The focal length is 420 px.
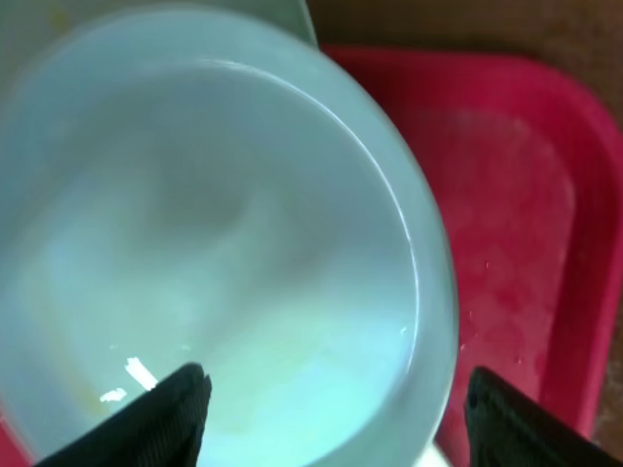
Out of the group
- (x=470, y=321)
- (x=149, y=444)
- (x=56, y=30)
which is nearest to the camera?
(x=149, y=444)

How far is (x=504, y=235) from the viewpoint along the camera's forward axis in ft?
0.526

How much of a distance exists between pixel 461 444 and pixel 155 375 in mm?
123

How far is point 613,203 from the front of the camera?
140 millimetres

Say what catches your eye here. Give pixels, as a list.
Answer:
- blue plate (208,260)

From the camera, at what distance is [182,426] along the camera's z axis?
83mm

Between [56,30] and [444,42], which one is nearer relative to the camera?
[444,42]

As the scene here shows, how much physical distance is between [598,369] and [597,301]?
0.025 meters

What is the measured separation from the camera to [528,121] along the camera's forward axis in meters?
0.154

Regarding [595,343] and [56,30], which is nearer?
[595,343]

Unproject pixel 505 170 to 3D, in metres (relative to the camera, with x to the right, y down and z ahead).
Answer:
(0.076, -0.024, 0.159)

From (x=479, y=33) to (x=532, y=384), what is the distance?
0.139m

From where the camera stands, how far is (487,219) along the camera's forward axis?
16.2 cm

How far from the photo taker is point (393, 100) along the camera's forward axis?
0.555ft

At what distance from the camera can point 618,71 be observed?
0.147 m

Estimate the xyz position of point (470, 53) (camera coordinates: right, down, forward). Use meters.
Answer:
(0.063, -0.072, 0.163)

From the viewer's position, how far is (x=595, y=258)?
145 mm

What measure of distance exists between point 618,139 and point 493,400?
0.116 meters
